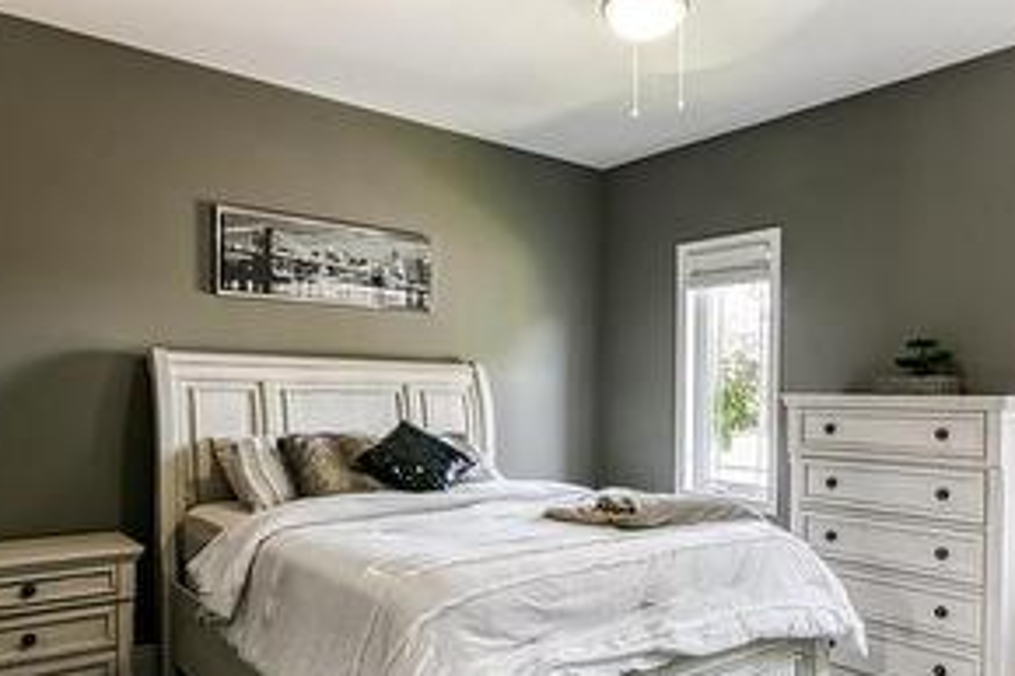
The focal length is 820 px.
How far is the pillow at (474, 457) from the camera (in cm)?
390.4
